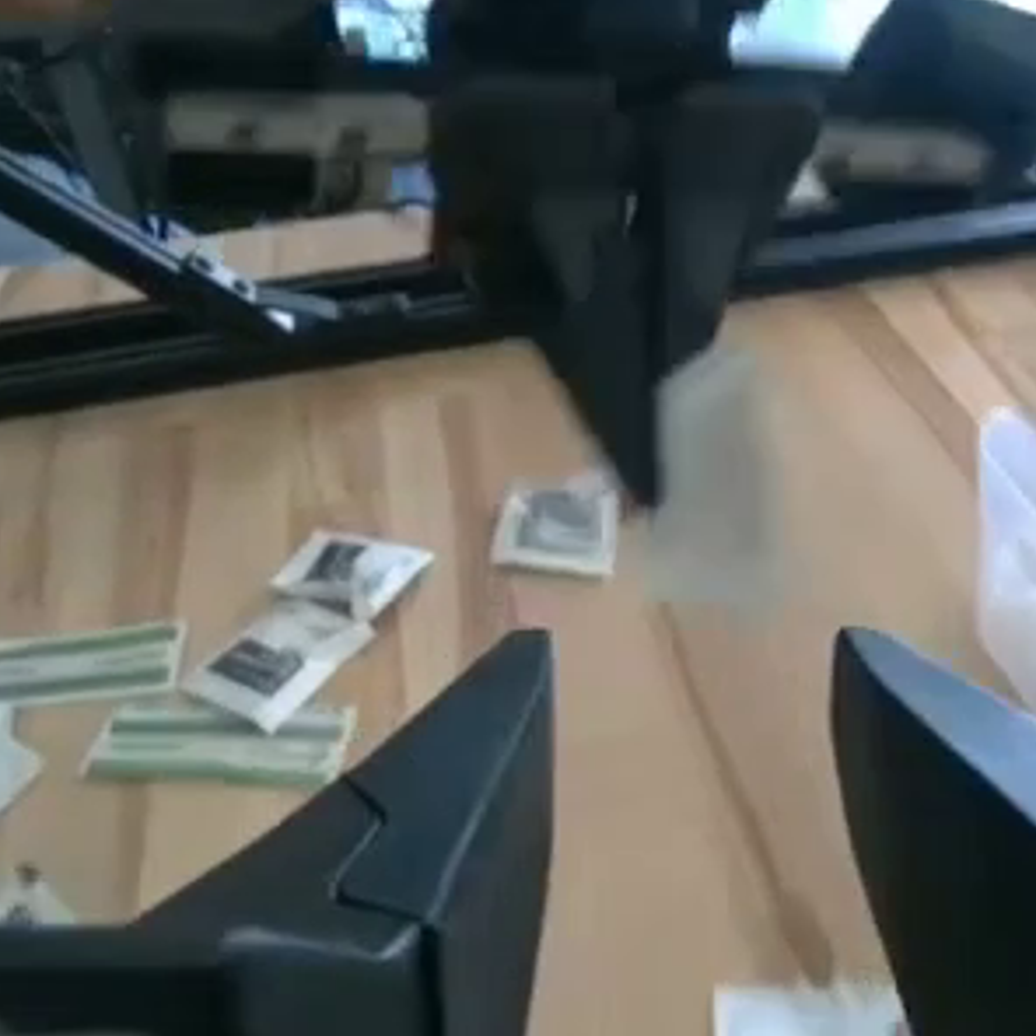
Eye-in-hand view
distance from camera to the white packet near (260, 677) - 40.9cm.
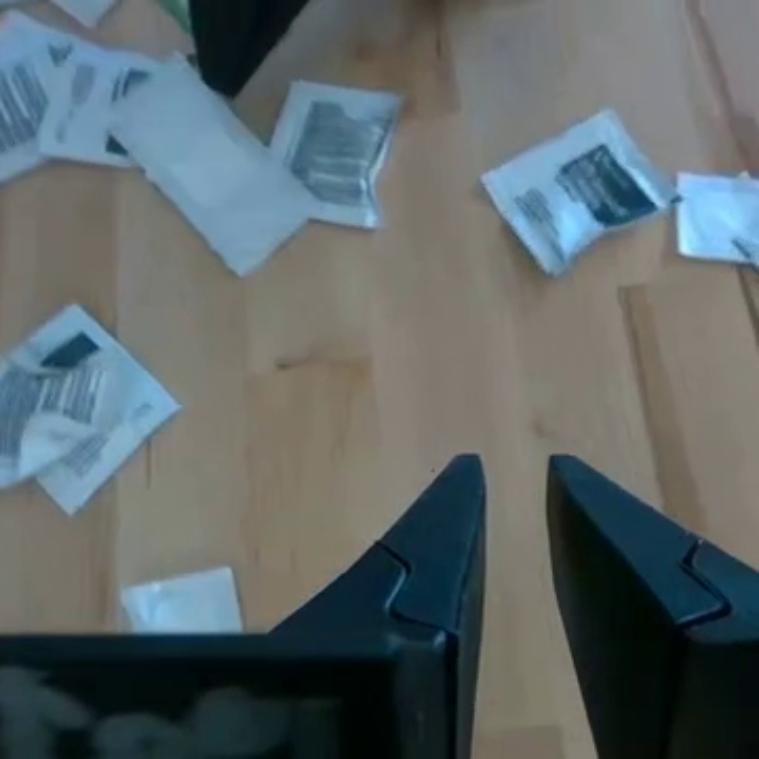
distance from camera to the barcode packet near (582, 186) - 25.1cm.
